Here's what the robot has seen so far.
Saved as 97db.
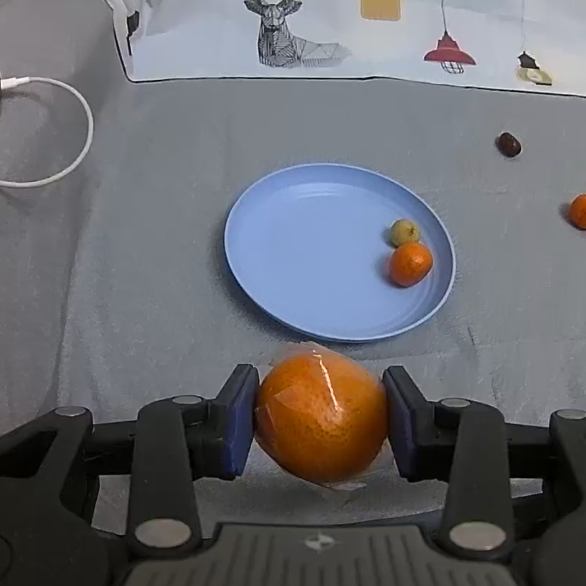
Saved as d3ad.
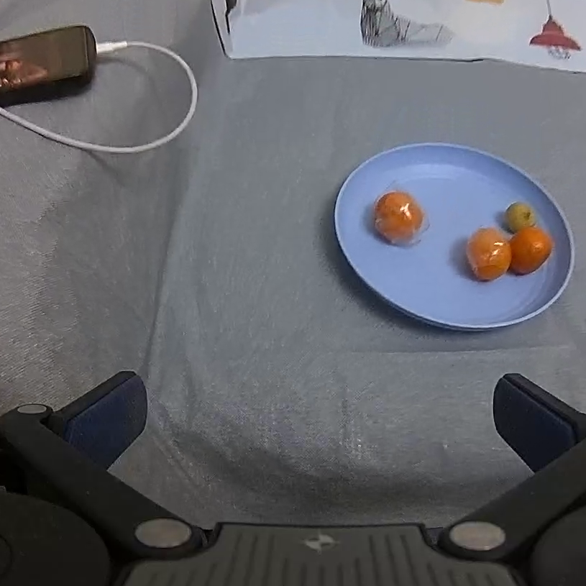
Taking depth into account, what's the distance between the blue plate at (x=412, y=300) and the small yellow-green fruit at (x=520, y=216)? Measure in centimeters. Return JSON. {"estimate_cm": 12.5}
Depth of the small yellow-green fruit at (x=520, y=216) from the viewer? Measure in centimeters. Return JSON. {"estimate_cm": 42.8}
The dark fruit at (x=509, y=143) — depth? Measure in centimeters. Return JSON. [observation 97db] {"estimate_cm": 60.1}
